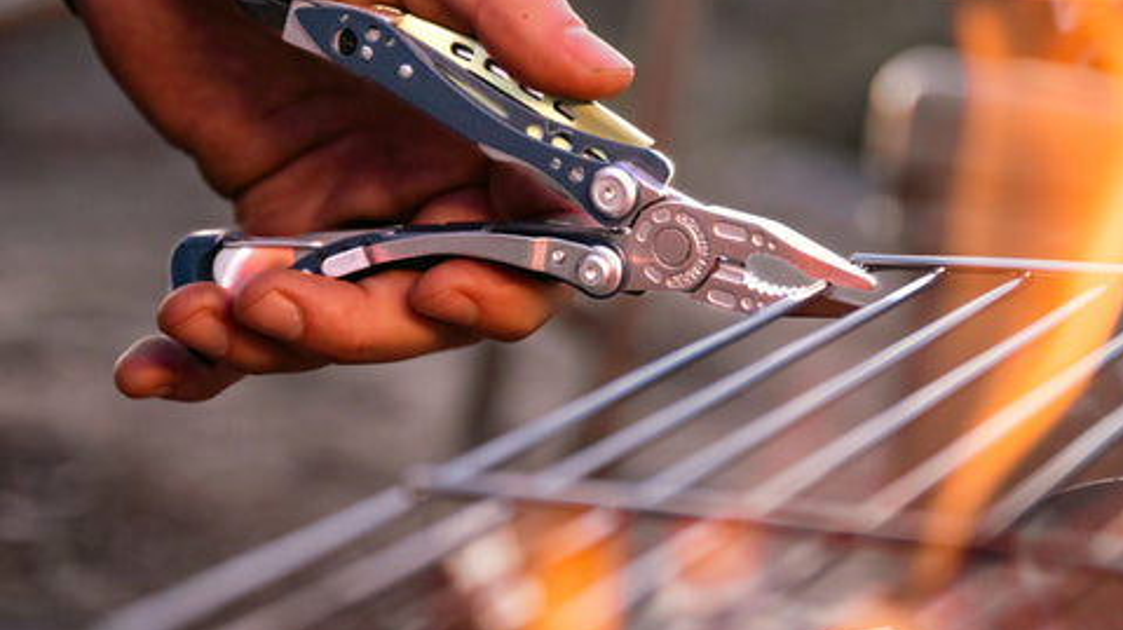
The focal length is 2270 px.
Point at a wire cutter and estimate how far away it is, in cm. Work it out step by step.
Location: (545, 146)
Opposite edges: (242, 5), (868, 286)
Apparent size = sqrt((868 - 242)**2 + (286 - 5)**2) = 686 px
Real size ~ 15.0 cm
Distance = focal length * real size / apparent size = 2270 * 15.0 / 686 = 49.6 cm
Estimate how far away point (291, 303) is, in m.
0.52
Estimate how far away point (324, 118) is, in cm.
62.3
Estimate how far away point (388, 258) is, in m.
0.52
